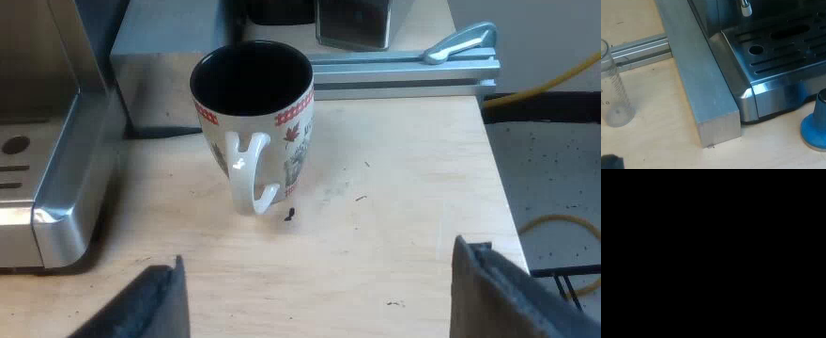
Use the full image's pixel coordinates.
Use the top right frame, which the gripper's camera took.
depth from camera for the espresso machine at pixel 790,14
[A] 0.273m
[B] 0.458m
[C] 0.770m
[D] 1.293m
[B] 0.458m
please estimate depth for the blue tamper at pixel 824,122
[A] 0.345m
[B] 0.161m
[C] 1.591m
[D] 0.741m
[A] 0.345m
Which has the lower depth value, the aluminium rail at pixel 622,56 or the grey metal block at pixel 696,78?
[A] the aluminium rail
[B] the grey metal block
[B] the grey metal block
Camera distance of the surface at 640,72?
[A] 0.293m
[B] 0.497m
[B] 0.497m
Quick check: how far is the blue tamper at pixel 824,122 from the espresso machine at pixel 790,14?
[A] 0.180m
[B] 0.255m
[A] 0.180m
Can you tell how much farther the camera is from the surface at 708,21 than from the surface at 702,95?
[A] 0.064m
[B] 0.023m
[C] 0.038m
[A] 0.064m
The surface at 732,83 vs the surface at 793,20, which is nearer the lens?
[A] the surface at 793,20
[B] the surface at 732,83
[B] the surface at 732,83
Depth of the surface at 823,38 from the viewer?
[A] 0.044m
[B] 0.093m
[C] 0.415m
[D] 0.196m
[C] 0.415m
